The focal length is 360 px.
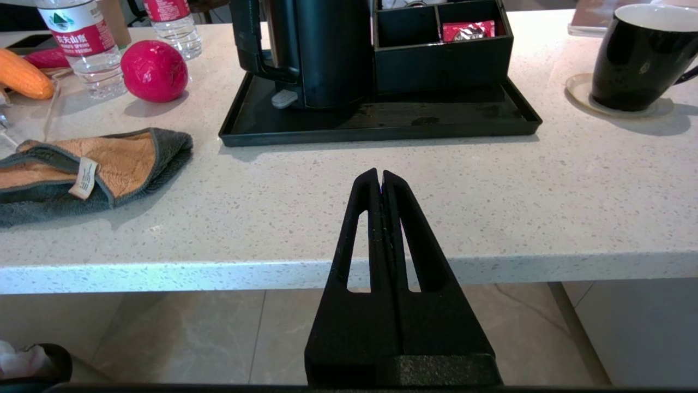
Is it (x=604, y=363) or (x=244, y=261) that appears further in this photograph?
(x=604, y=363)

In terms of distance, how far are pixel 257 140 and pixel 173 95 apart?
0.552 ft

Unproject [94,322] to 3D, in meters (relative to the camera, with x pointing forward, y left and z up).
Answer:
(1.169, 0.887, -0.423)

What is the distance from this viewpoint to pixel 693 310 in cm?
67.4

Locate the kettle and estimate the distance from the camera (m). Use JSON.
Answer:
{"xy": [322, 54], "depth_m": 0.400}

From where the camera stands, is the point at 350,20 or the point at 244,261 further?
the point at 350,20

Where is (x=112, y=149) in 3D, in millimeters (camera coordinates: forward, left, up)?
(336, 236, 48)

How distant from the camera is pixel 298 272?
0.956 ft

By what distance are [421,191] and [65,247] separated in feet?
1.07

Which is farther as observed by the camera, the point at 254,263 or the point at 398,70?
the point at 398,70

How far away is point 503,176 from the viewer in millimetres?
353

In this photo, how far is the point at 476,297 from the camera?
1.19 m

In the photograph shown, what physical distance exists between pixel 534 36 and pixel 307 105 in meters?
0.45

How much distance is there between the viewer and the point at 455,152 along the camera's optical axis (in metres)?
0.39

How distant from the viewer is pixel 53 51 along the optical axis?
56.4 centimetres

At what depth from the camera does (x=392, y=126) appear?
417 millimetres

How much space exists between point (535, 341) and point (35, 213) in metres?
1.23

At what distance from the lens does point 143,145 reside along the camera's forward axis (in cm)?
35.3
